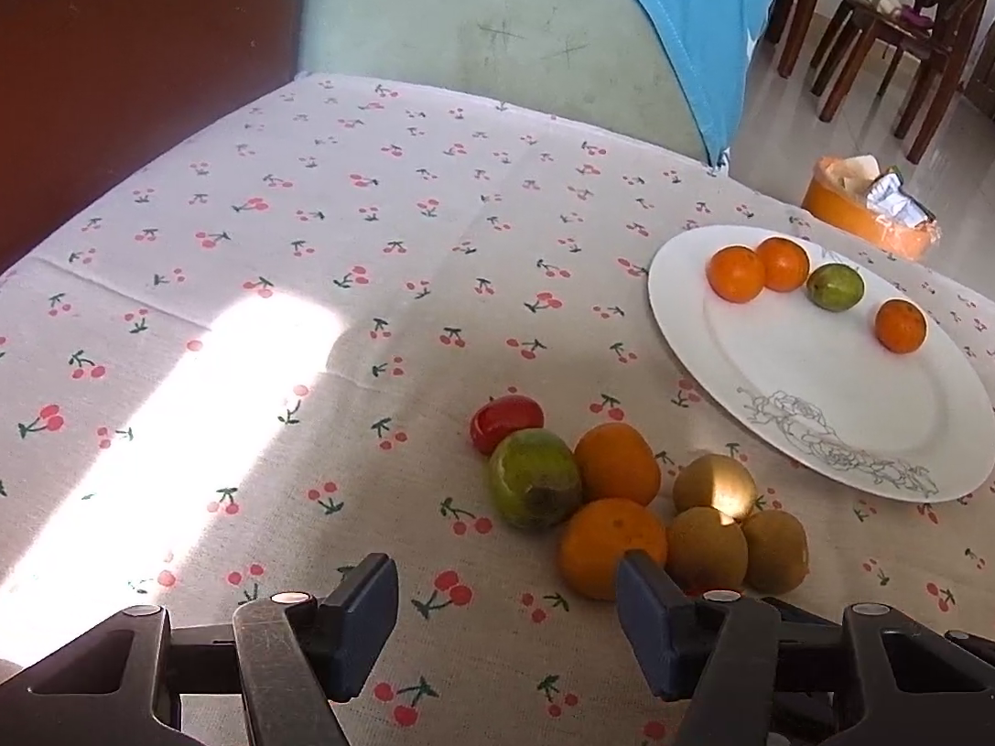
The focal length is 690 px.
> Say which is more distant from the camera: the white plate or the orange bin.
The orange bin.
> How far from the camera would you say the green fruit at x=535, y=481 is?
About 21.0 cm.
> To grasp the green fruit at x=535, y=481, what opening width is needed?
About 2.8 cm.
